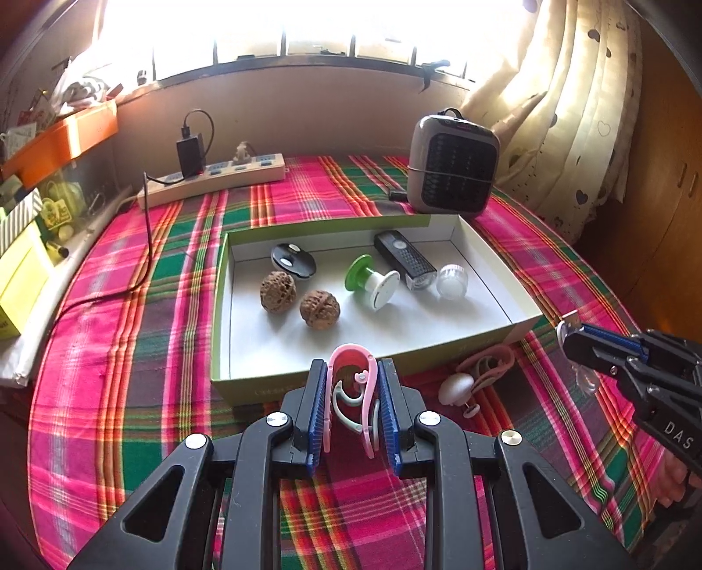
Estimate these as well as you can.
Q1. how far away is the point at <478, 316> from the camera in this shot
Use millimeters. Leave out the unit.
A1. 217

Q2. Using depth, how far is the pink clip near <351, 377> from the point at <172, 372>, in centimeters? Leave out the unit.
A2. 13.7

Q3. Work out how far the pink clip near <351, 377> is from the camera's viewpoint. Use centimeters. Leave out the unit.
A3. 12.1

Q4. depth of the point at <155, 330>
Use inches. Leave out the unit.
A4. 7.2

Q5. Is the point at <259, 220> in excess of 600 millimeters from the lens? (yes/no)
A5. no

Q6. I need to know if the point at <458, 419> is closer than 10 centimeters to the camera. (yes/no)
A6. no

